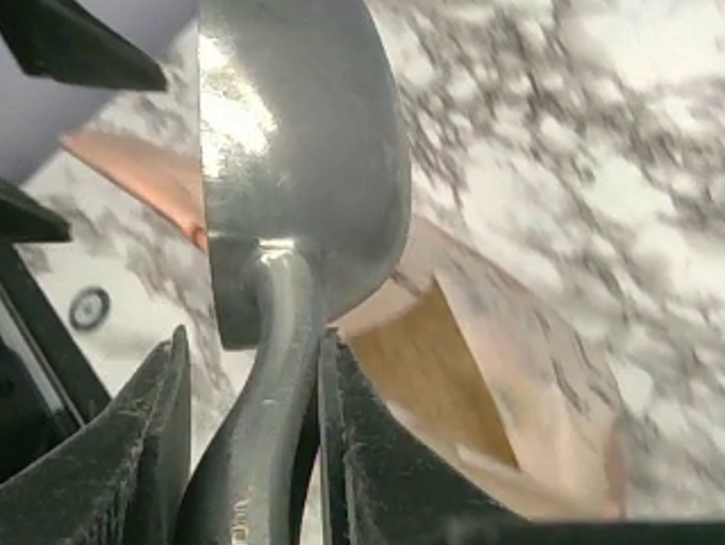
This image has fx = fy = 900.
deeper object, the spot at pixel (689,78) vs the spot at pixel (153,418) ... spot at pixel (689,78)
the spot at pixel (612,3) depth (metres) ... 0.672
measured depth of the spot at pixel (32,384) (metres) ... 0.708
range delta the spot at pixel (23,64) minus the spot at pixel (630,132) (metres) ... -0.233
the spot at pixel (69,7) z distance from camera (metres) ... 0.349
